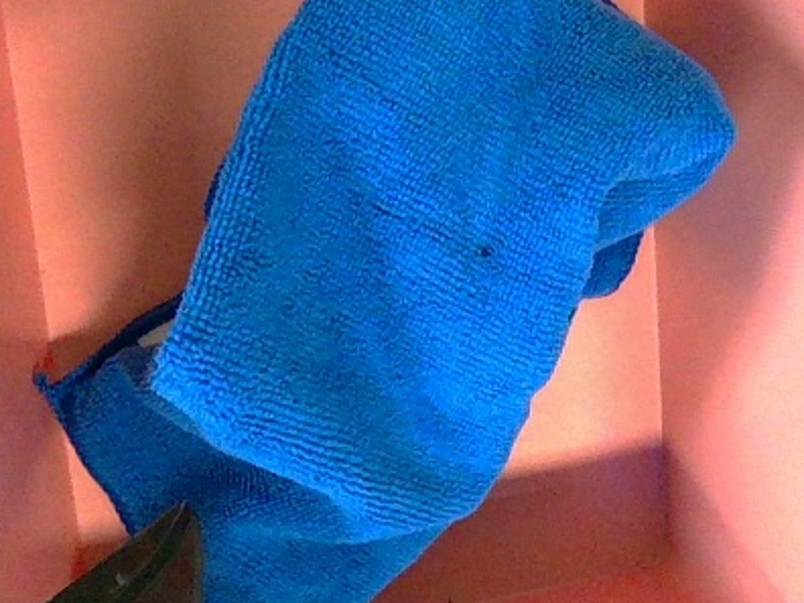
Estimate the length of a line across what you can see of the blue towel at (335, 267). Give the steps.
Physical size ≈ 9.8 cm
Edges: (214, 181), (529, 404)
Apparent size = √((529 − 214)² + (404 − 181)²) = 386 px
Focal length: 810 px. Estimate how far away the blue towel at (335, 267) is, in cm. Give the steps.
Distance = focal length × physical size ÷ apparent size = 810 × 9.8 ÷ 386 = 20.6 cm
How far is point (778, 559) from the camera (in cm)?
26.8
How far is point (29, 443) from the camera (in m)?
0.226
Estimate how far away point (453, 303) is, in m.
0.207
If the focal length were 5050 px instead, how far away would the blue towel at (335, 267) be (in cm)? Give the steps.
Distance = focal length × physical size ÷ apparent size = 5050 × 9.8 ÷ 386 = 128.2 cm
